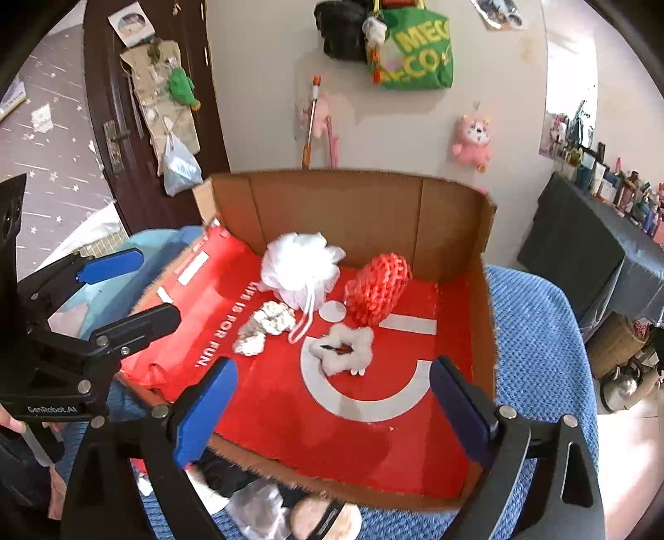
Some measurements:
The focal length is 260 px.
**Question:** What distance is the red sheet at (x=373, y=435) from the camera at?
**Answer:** About 0.188 m from the camera.

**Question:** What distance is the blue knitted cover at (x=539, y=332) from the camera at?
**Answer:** About 0.239 m from the camera.

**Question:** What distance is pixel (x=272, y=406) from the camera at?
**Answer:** About 0.212 m from the camera.

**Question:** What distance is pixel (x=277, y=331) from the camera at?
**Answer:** About 0.244 m from the camera.

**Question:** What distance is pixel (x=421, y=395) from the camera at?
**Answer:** About 0.210 m from the camera.

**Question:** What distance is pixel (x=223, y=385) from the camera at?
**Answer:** About 0.094 m from the camera.

